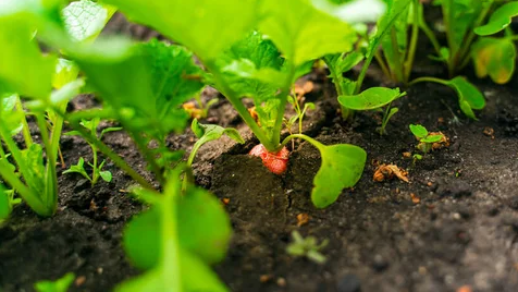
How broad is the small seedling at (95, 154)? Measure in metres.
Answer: It's about 0.025 m across.
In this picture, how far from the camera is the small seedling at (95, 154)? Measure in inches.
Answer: 17.2 in.
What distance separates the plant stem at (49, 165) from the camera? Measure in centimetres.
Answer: Approximately 40.5 cm.
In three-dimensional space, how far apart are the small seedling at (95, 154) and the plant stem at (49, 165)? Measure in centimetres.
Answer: Somewhere around 3.5 cm.
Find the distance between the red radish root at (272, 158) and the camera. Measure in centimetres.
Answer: The red radish root at (272, 158) sits about 43.3 cm away.
